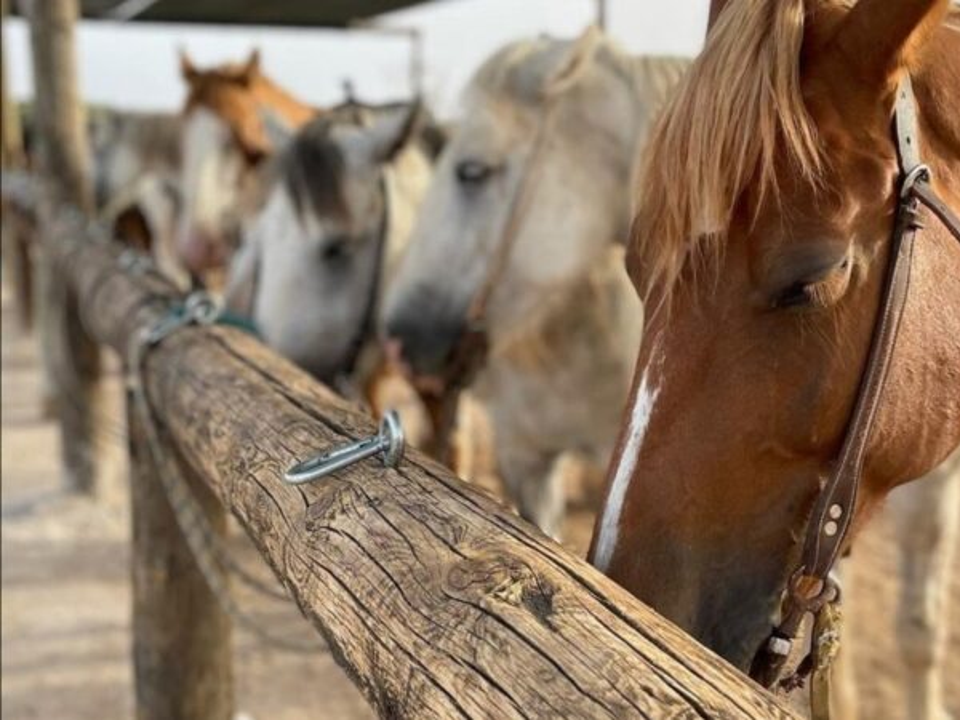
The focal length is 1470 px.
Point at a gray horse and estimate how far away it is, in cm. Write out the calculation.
Pixel: (333, 231)
Opposite edges: (285, 356), (381, 109)
Apparent span = sqrt((381 - 285)^2 + (356 - 109)^2) = 265 px
Actual span ≈ 50.1 cm
Distance = focal length * actual span / apparent span = 1470 * 50.1 / 265 = 277.9 cm
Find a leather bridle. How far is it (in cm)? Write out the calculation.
Pixel: (863, 420)
Opposite edges: (786, 684), (906, 79)
Apparent span = sqrt((906 - 786)^2 + (684 - 79)^2) = 617 px
Actual span ≈ 59.5 cm
Distance = focal length * actual span / apparent span = 1470 * 59.5 / 617 = 141.8 cm
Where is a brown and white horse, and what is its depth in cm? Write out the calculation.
Pixel: (224, 154)
Opposite edges: (199, 276), (255, 50)
Apparent span = sqrt((255 - 199)^2 + (276 - 50)^2) = 233 px
Actual span ≈ 62.3 cm
Distance = focal length * actual span / apparent span = 1470 * 62.3 / 233 = 393.1 cm
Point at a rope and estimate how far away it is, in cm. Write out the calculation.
Pixel: (183, 495)
Opposite edges: (148, 328), (266, 642)
Apparent span = sqrt((266 - 148)^2 + (642 - 328)^2) = 335 px
Actual span ≈ 47.8 cm
Distance = focal length * actual span / apparent span = 1470 * 47.8 / 335 = 209.7 cm
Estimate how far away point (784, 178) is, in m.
1.416
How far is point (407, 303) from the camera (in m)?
2.407
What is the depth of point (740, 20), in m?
1.445
